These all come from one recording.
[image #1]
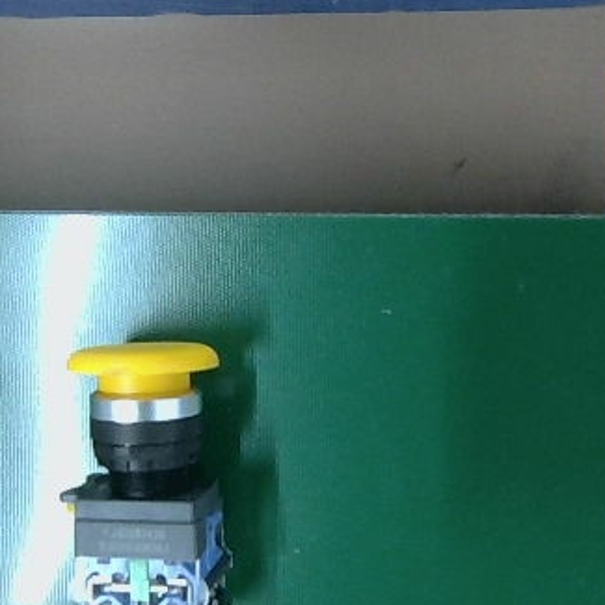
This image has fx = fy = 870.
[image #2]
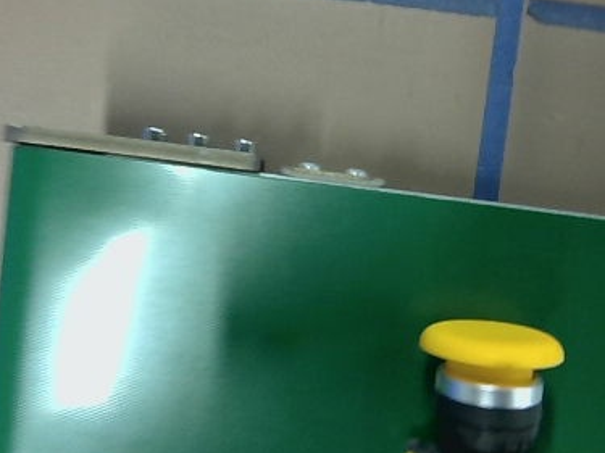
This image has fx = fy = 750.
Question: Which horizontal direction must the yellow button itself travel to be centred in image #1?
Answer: Right.

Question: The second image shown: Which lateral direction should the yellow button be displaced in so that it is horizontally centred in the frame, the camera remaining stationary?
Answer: Left.

